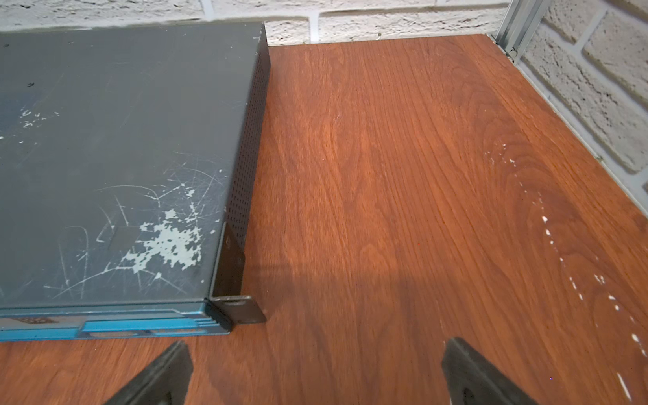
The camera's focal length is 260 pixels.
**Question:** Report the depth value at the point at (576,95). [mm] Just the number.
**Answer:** 313

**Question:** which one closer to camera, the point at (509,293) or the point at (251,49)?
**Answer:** point at (509,293)

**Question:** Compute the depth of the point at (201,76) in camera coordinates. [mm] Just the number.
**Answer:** 235

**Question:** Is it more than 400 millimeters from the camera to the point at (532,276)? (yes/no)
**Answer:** no

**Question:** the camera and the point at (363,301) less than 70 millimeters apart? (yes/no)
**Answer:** no

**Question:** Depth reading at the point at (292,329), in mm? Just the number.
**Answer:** 157

